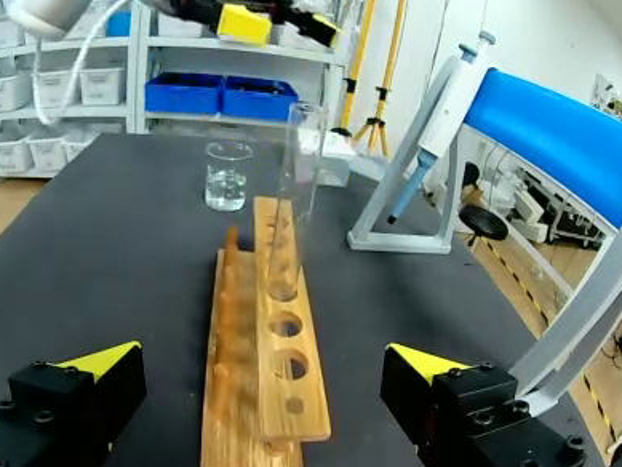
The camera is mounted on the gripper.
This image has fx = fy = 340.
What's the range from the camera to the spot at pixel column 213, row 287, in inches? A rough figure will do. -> 13 in.
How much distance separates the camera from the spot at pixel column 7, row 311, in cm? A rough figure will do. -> 22 cm.
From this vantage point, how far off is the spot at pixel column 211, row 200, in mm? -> 457 mm.
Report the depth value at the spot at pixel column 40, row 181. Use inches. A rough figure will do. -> 69 in.
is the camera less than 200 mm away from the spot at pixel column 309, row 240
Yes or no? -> No.
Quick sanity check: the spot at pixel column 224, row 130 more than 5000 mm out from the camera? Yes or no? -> No.
